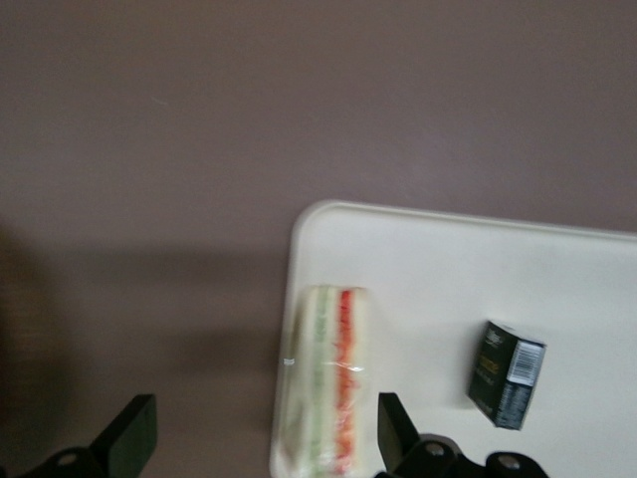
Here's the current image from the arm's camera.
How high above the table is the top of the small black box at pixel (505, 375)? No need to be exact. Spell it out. forty-nine millimetres
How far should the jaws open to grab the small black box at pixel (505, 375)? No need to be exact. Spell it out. forty-nine millimetres
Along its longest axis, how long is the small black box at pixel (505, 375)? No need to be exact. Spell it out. seventy-six millimetres
